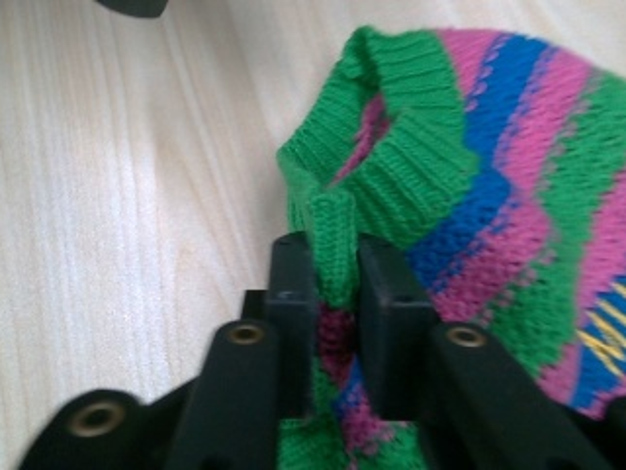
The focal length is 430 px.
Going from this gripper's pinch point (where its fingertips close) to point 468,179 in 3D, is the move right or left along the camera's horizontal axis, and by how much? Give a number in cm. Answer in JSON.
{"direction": "right", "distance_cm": 3.0}

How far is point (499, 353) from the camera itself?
63 mm

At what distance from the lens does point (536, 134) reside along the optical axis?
4.97 inches

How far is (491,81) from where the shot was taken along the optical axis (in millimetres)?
126

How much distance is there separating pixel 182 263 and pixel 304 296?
7.4cm

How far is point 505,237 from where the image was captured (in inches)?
3.99

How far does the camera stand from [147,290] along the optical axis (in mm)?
132

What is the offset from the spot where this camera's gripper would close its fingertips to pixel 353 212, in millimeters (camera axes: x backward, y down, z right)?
(27, -11, 6)

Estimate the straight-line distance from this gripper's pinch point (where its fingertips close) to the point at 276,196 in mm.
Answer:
38

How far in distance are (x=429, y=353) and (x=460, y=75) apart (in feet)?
0.271

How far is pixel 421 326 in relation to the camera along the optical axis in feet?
0.230

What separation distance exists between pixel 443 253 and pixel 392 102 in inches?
1.80

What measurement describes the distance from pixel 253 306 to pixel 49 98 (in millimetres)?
126

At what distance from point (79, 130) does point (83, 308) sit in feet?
0.210

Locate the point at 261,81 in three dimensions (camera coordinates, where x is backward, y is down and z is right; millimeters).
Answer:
(-155, -56, -19)

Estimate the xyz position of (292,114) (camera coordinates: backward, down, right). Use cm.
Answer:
(-15.1, -4.3, -0.8)

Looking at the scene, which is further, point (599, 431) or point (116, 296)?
point (116, 296)

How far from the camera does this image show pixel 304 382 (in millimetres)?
74

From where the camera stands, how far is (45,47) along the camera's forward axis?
0.156 m

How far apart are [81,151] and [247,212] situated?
0.064 m

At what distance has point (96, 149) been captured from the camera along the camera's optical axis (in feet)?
0.475

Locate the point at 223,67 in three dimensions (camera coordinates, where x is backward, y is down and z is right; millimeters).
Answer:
(-156, -62, -33)

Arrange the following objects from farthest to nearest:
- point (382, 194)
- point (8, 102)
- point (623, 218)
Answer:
point (8, 102)
point (623, 218)
point (382, 194)

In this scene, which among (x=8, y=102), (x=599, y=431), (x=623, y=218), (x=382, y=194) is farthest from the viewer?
(x=8, y=102)

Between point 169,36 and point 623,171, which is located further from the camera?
point 169,36

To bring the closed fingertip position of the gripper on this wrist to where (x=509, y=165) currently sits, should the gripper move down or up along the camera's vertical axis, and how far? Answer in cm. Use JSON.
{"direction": "up", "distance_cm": 2.6}

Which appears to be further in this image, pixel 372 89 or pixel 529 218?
pixel 372 89
